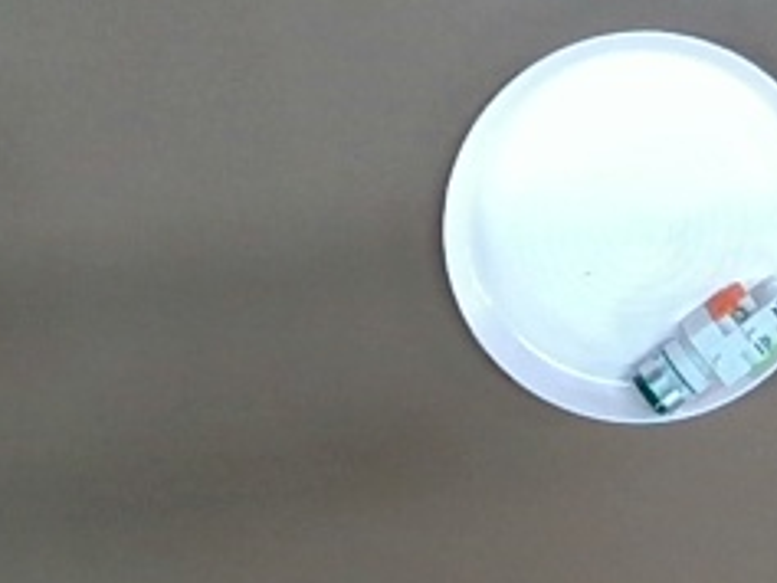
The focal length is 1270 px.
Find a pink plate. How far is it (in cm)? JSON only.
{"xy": [608, 181], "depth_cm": 60.1}
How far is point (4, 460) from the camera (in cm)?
63.3
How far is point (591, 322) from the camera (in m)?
0.614
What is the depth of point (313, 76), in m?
0.594
